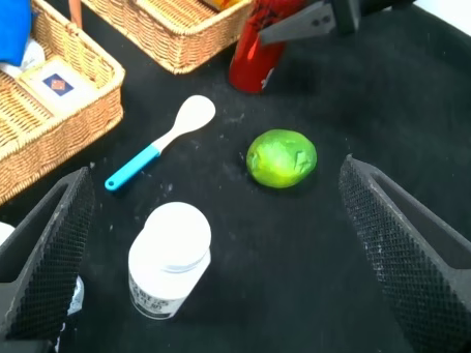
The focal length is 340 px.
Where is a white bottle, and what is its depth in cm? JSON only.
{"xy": [169, 253], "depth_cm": 19.2}
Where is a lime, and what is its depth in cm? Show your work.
Pixel: (282, 156)
Edges: (257, 181), (303, 135)
Size in pixels = sqrt((303 - 257)^2 + (181 - 135)^2) = 65 px
Physical size ≈ 7.0 cm
Depth = focal length * physical size / size in pixels = 340 * 7.0 / 65 = 36.6 cm
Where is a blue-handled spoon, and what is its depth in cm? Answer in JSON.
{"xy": [197, 113], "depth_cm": 42.8}
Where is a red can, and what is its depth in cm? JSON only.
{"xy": [256, 57], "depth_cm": 41.7}
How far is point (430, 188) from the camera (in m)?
0.434
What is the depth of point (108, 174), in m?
0.372
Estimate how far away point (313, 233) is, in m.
0.376
